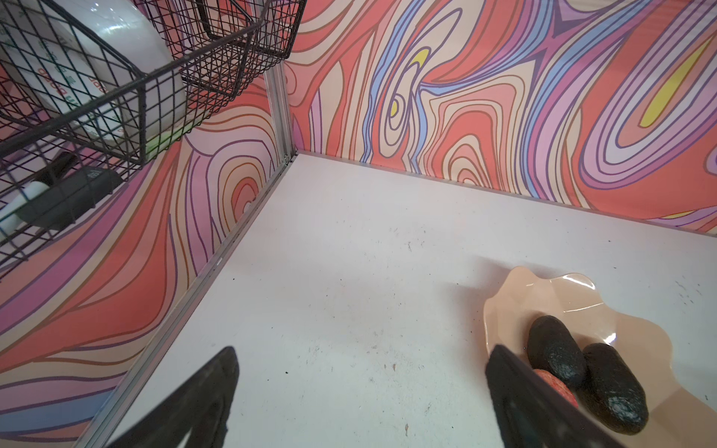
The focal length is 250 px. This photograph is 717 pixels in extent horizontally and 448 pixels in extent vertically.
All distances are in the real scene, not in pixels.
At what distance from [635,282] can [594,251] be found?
0.074 metres

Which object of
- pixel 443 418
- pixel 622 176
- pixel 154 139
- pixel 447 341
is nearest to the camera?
pixel 154 139

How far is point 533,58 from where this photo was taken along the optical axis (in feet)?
1.498

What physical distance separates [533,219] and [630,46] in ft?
1.016

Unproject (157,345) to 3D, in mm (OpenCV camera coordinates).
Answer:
(-302, 173, 373)

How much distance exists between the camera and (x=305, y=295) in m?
0.402

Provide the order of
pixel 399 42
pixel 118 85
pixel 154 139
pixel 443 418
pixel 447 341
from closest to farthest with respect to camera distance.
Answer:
pixel 118 85 < pixel 154 139 < pixel 443 418 < pixel 447 341 < pixel 399 42

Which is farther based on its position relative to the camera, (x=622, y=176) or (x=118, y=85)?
(x=622, y=176)

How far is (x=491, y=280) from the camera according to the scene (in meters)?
0.444

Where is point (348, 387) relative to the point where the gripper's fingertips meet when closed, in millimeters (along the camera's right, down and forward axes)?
(-15, 151, 231)

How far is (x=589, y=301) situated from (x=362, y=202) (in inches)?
16.15

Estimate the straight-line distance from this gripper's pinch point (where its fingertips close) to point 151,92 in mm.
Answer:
180

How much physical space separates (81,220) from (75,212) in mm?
190

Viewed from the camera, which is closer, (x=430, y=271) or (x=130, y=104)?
(x=130, y=104)

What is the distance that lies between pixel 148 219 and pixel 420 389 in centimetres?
42.8

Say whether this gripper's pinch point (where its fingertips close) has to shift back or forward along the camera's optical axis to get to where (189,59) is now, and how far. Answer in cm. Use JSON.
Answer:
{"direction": "forward", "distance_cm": 6.3}

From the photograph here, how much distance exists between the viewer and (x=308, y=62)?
543 mm

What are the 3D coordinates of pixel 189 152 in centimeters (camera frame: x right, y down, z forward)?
(-26.6, -10.0, 39.1)

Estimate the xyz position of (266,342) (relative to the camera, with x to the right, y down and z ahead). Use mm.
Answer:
(-132, 160, 354)

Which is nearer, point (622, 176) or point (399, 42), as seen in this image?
point (399, 42)

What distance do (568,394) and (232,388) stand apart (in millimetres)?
369

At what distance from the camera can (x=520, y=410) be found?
77mm

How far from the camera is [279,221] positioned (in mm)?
498

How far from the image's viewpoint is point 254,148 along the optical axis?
1.841 ft

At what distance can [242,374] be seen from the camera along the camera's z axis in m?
0.326

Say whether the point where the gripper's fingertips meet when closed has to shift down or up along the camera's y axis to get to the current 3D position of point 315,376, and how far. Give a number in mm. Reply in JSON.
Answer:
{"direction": "down", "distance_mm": 142}

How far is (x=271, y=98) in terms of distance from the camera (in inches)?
22.77
